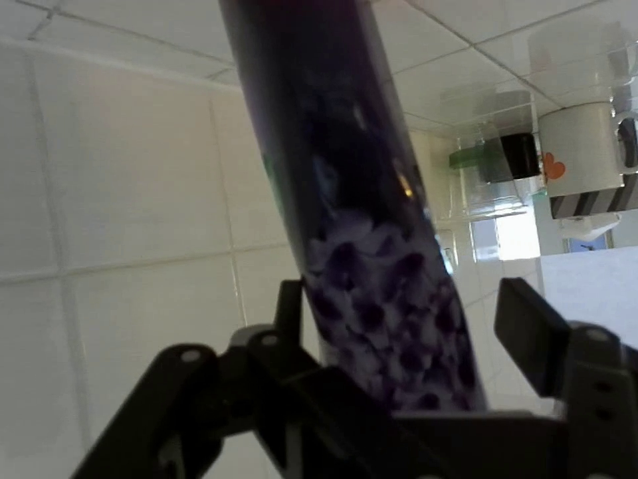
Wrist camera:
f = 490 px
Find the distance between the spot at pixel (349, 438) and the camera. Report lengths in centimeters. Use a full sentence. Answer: The depth of the spot at pixel (349, 438) is 8 centimeters.
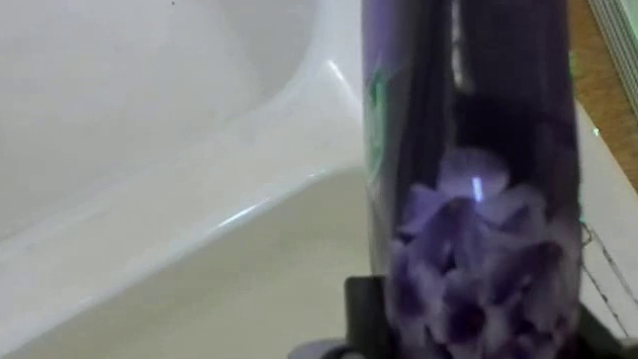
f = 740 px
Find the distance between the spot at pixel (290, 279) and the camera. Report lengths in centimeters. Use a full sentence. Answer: The depth of the spot at pixel (290, 279) is 56 centimeters.
